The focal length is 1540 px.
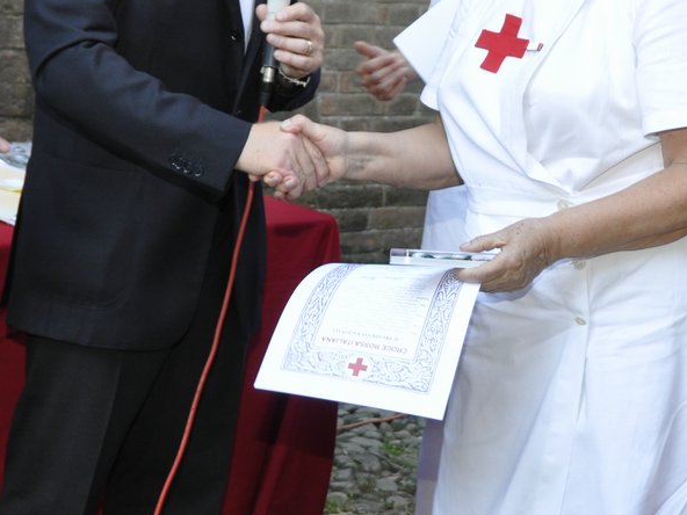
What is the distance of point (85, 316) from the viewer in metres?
3.07

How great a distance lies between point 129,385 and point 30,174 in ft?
1.55

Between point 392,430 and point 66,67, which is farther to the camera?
point 392,430

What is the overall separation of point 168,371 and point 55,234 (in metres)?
0.42

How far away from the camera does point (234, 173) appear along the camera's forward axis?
10.1ft

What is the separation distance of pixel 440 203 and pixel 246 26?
907 mm

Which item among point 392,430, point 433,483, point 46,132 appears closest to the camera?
point 46,132

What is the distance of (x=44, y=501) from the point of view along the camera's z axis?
316cm

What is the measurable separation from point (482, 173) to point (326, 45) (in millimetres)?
4783

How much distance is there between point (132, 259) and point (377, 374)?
0.90 metres

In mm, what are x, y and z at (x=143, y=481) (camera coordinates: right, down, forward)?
(-431, 484, 3387)

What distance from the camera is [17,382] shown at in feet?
11.3

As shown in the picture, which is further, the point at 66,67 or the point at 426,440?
the point at 426,440

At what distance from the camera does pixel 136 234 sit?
10.1ft

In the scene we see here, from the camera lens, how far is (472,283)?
2362mm

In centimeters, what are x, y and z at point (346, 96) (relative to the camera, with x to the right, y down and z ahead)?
(2, -77, 734)

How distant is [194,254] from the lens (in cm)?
317

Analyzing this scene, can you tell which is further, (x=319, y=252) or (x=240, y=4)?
(x=319, y=252)

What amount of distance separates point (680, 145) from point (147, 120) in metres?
0.99

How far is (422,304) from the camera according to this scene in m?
2.37

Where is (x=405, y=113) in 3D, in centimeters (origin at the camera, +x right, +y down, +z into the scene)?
(31, -72, 766)

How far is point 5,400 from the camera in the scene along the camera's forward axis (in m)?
3.43

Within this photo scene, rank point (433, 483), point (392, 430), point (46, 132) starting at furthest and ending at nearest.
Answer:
1. point (392, 430)
2. point (433, 483)
3. point (46, 132)
